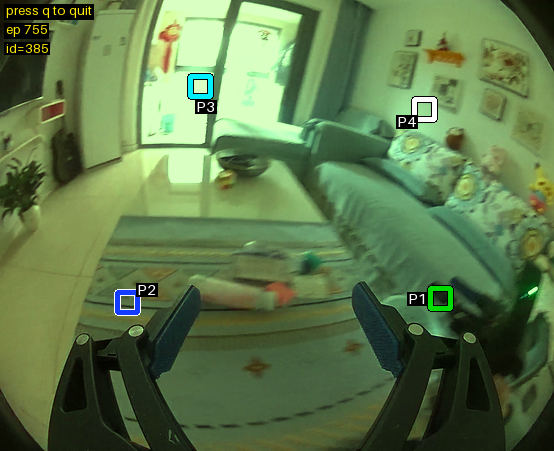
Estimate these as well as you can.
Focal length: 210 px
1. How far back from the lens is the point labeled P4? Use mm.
roughly 1318 millimeters
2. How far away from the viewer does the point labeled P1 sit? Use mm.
roughly 184 millimeters
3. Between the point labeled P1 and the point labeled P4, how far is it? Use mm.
roughly 1951 millimeters
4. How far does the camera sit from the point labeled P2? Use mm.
roughly 337 millimeters
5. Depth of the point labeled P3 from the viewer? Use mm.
roughly 2890 millimeters
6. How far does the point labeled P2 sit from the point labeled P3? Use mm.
roughly 3795 millimeters
